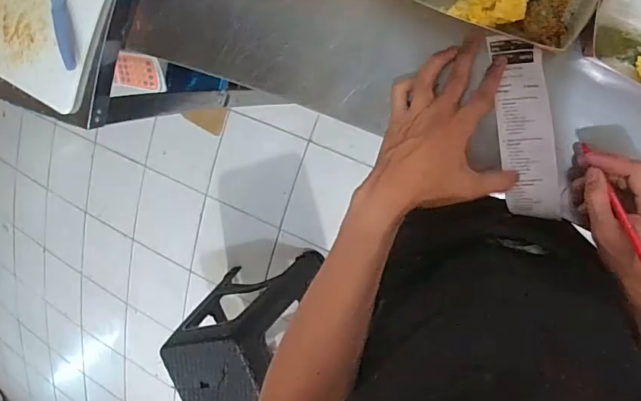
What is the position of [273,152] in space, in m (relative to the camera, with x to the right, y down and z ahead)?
(-0.151, -0.152, 1.462)

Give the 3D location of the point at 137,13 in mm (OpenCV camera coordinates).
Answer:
(-261, -259, 568)

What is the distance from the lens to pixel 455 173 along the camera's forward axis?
0.407m

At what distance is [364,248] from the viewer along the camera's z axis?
391 millimetres

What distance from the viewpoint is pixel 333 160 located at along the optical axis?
1396mm

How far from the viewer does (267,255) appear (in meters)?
1.545

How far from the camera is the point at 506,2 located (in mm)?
361

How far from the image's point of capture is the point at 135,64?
914 millimetres

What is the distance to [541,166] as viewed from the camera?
42.7 centimetres

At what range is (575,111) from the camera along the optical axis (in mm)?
411

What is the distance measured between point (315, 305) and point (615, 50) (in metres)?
0.374

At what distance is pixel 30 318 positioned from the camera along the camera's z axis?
7.182 feet

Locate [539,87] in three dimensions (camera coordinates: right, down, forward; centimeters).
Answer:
(20.4, -11.6, 40.6)
